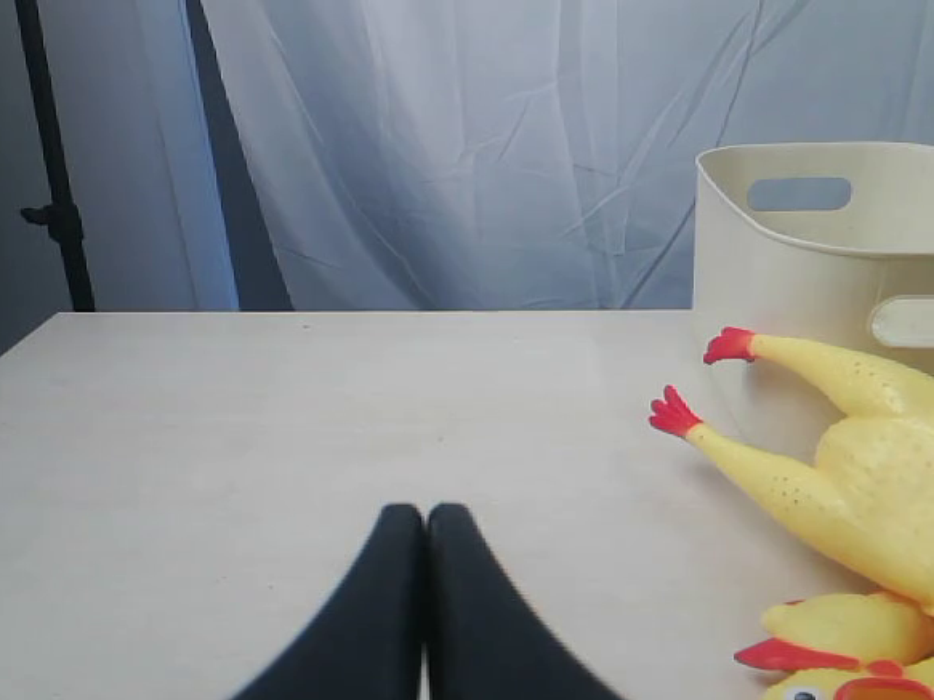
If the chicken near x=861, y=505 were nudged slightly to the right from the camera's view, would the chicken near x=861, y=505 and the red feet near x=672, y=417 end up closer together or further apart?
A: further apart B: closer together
A
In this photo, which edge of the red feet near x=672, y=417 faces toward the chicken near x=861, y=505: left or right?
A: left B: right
B
